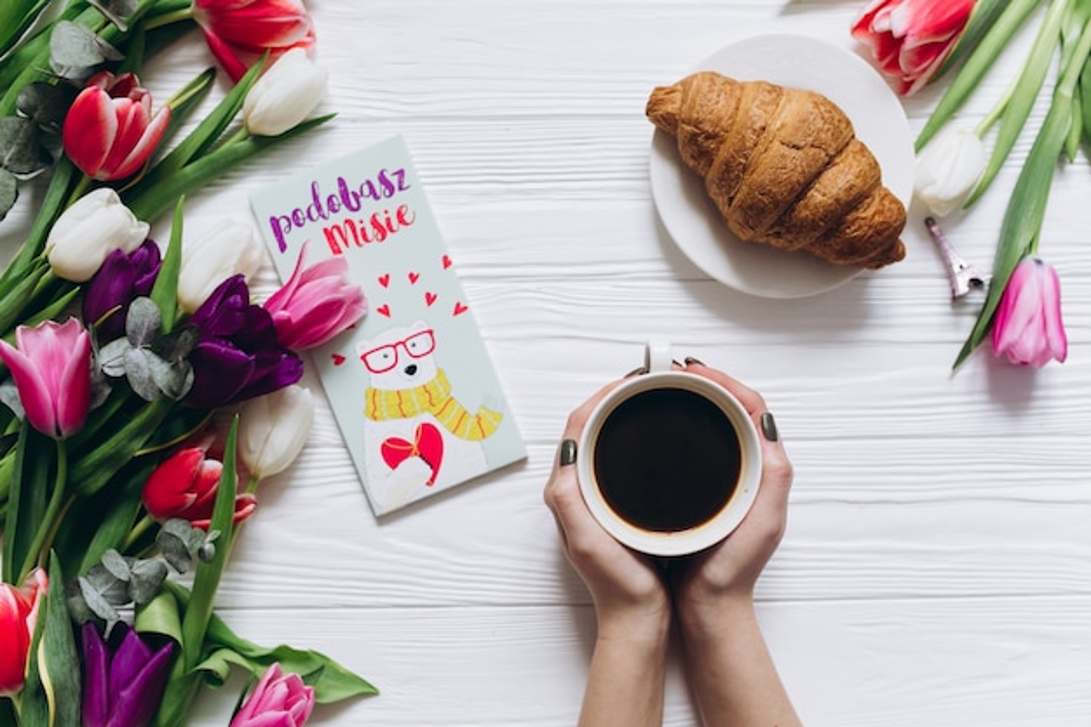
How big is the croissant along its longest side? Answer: 15.8 cm
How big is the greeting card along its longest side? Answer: 19.5 cm
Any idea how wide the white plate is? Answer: 14.6 cm
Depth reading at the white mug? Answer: 83.6 cm
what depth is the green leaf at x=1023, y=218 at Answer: 90.1 cm
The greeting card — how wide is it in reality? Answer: 9.2 cm
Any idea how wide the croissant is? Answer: 8.8 cm
